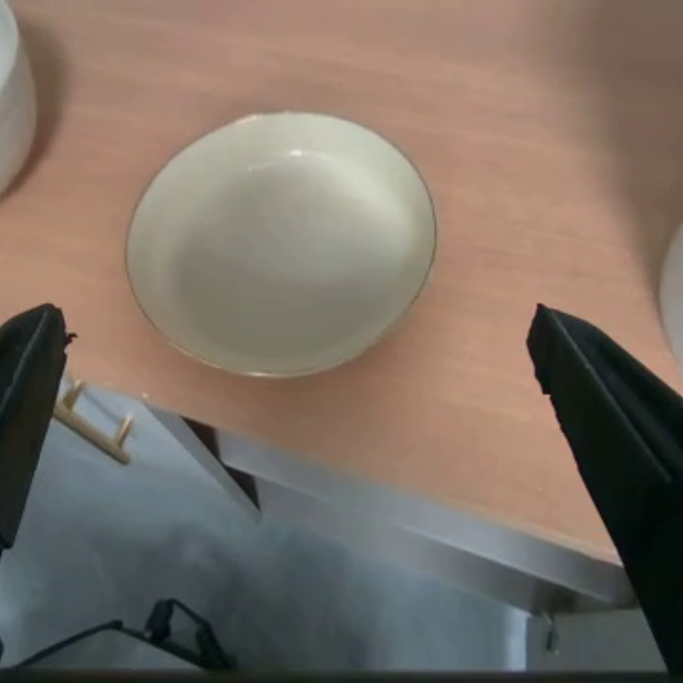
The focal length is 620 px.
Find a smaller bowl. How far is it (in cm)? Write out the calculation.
Pixel: (281, 238)
Opposite edges: (128, 243), (435, 243)
Apparent span = 435 − 128 = 307 px
True span ≈ 15.5 cm
Depth = focal length × true span / apparent span = 620 × 15.5 / 307 = 31.3 cm
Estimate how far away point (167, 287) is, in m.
0.317
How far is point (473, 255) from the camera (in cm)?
31.0
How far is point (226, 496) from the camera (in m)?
0.778
